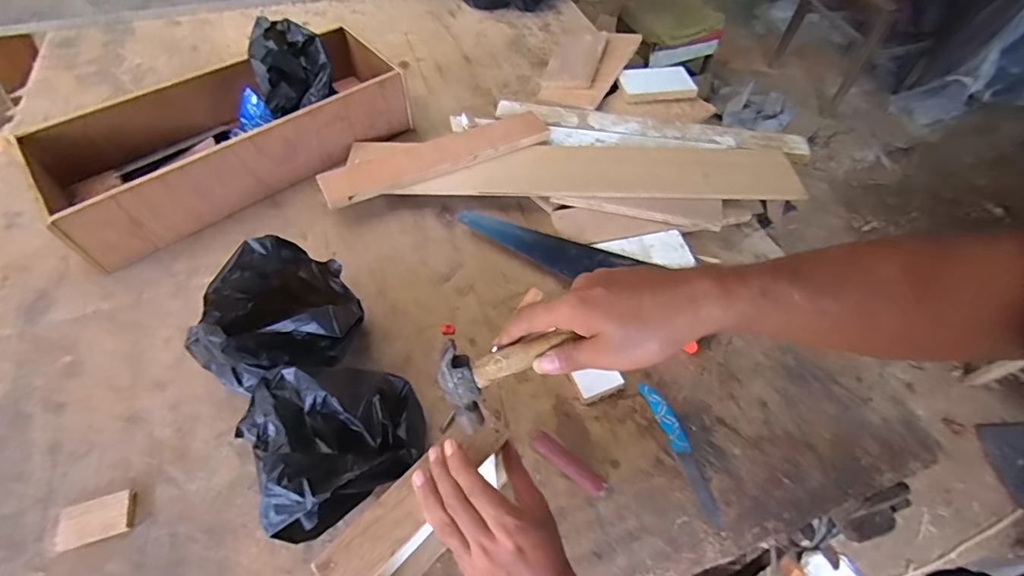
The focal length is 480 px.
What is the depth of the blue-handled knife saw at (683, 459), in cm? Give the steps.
Endpoints: (645, 383), (722, 528)
Physical span ≈ 20.3 cm
Span in the image = √((722 - 645)² + (528 - 383)²) = 164 px
Distance from the camera = focal length · physical span / span in the image = 480 · 20.3 / 164 = 59.4 cm
